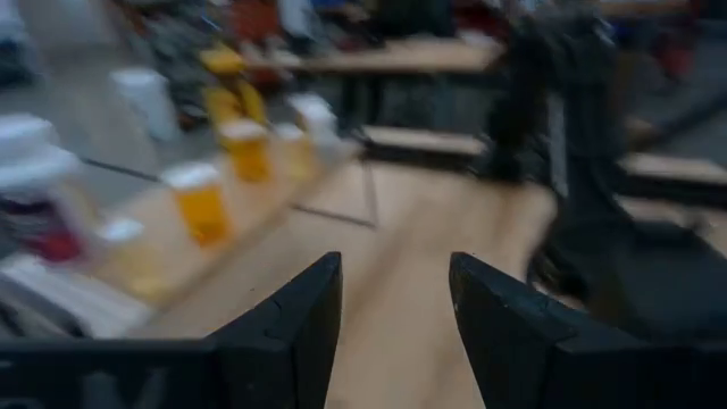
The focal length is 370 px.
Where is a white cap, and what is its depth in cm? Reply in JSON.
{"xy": [243, 130], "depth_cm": 44.9}
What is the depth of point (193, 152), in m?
3.446
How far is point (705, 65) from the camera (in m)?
4.094
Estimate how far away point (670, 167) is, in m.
0.718
